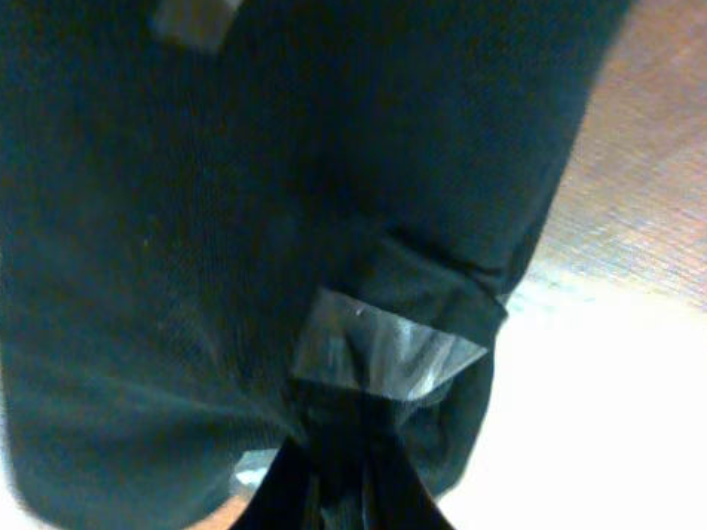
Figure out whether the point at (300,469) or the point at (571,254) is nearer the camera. The point at (300,469)
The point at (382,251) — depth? 13.5 cm
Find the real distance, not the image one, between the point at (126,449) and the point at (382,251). 11.9 cm
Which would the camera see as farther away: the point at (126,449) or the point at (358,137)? The point at (126,449)
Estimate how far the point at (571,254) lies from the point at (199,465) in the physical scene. 14.2 cm
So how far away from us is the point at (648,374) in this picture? 15.6 cm
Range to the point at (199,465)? 17.0 cm
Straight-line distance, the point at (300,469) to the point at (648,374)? 13.5 cm
